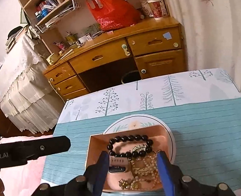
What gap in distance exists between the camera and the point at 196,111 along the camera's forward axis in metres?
0.282

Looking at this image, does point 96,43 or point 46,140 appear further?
point 96,43

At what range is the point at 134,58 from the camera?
34.90 inches

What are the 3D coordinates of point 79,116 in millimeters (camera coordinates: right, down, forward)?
(-154, 64, 454)

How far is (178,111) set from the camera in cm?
30.3

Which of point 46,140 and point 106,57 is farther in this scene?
point 106,57

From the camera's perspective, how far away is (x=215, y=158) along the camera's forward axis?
0.612 feet

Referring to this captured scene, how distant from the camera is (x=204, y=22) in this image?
0.336 meters

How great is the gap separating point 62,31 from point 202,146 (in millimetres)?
1650

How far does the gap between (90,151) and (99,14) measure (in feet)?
3.093

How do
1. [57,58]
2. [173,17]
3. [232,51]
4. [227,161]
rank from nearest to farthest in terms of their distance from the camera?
1. [227,161]
2. [232,51]
3. [173,17]
4. [57,58]

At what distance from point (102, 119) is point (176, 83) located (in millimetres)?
258

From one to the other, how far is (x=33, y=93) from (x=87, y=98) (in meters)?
1.024

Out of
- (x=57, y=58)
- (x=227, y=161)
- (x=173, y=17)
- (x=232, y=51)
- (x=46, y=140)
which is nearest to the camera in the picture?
(x=46, y=140)

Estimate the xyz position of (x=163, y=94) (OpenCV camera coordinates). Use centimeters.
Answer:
(12.6, -1.3, 36.5)

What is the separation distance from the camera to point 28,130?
6.175 ft

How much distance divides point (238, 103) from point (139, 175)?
320 mm

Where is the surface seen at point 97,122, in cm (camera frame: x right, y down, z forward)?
(-7.1, 7.5, 39.1)

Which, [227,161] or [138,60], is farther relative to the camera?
[138,60]

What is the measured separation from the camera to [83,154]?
329 mm

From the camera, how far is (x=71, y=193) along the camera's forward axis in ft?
0.183

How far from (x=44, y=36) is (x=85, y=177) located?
1459 millimetres

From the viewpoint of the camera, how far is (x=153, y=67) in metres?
0.895
